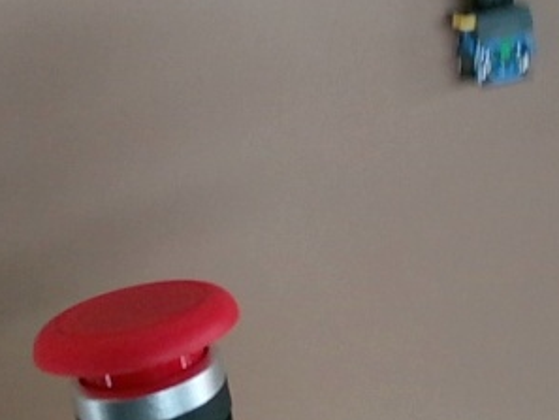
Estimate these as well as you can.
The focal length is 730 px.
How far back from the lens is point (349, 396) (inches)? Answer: 19.5 inches
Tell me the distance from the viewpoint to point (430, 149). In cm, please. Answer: 44.6 centimeters
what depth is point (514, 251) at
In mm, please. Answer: 483 millimeters
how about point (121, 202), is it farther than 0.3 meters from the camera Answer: yes
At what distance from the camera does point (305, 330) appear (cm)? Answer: 47.1 centimeters
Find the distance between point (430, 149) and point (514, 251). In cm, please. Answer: 9.6 centimeters
